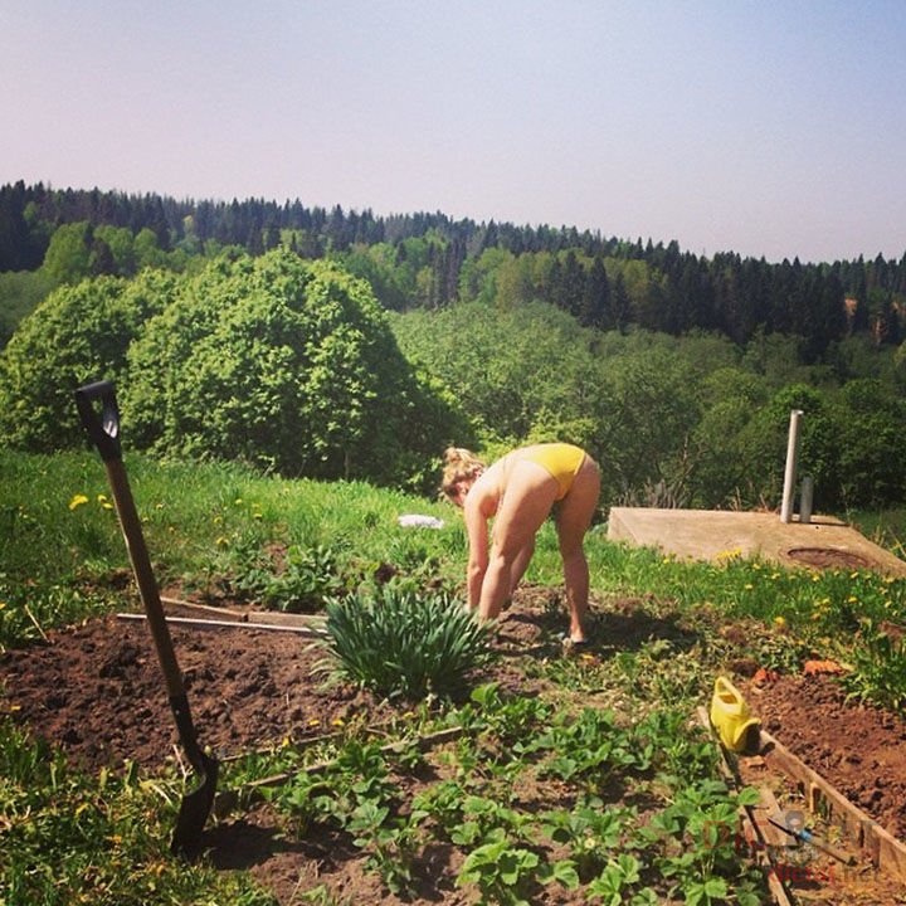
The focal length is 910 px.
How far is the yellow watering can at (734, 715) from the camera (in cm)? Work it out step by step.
Edges: (713, 684), (759, 750)
Actual span ≈ 28.8 cm
Span in pixels = √((759 − 713)² + (750 − 684)²) = 80 px
Depth = focal length × actual span ÷ span in pixels = 910 × 28.8 ÷ 80 = 327.6 cm
